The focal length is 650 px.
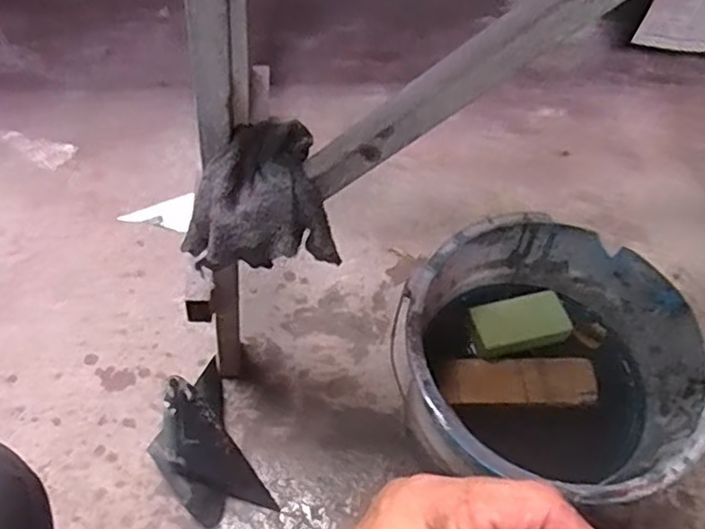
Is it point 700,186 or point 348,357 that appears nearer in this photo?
point 348,357

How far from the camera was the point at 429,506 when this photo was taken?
0.268 metres

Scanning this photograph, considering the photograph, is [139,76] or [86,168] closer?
[86,168]

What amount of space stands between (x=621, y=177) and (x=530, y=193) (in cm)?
14.7

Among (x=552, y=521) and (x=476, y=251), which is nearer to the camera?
(x=552, y=521)

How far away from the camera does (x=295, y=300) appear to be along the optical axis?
86.0cm

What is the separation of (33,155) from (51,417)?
434 mm

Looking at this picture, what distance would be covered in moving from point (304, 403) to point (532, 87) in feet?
2.189

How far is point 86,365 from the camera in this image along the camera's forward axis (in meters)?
0.783

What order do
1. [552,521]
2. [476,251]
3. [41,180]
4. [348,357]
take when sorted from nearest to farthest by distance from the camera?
[552,521], [476,251], [348,357], [41,180]

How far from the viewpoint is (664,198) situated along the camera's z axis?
1020 mm

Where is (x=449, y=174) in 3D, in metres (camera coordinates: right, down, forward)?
(0.141, -0.133, 0.991)

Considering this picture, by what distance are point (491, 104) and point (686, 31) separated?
311 mm

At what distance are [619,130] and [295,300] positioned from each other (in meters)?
0.609

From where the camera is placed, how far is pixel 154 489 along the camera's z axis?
0.711m

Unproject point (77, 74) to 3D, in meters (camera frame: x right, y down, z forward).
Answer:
(-0.469, -0.324, 1.063)

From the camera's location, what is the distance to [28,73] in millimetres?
1061

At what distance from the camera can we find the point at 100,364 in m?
0.785

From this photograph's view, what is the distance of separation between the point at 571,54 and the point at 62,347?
954 mm

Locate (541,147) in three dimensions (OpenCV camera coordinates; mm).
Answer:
(292, -183, 1062)

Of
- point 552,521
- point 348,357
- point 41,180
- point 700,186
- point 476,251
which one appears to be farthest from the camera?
point 700,186

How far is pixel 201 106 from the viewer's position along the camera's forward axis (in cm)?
44.4

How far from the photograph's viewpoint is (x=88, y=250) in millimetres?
874
